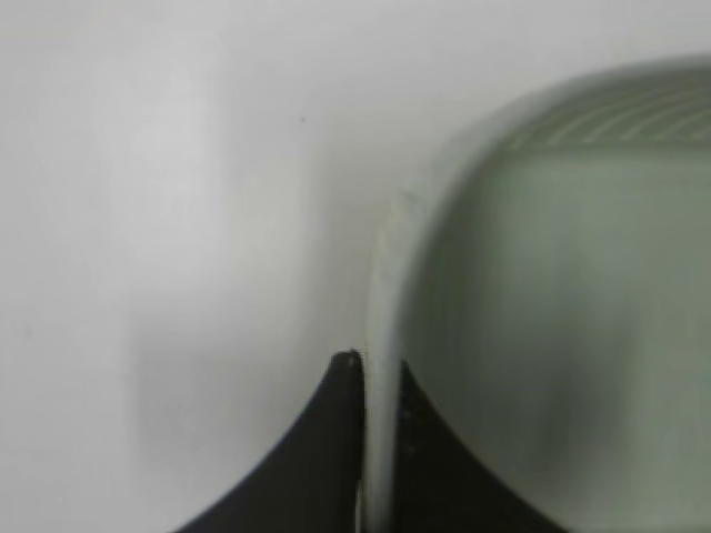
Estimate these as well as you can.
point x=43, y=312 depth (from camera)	15.0 centimeters
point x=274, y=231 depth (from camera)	15.0 centimeters
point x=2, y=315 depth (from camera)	15.0 centimeters
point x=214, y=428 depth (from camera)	15.8 centimeters
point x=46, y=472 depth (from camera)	15.8 centimeters
